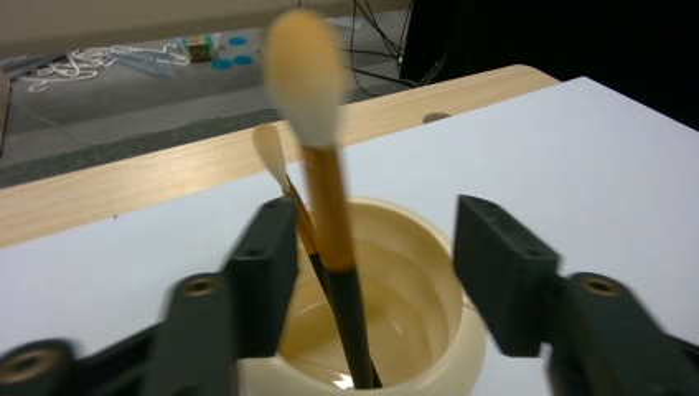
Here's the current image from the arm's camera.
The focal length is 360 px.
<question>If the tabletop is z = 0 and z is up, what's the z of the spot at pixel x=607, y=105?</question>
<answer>0.0 in.</answer>
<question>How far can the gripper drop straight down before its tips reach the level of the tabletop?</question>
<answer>5.1 in.</answer>
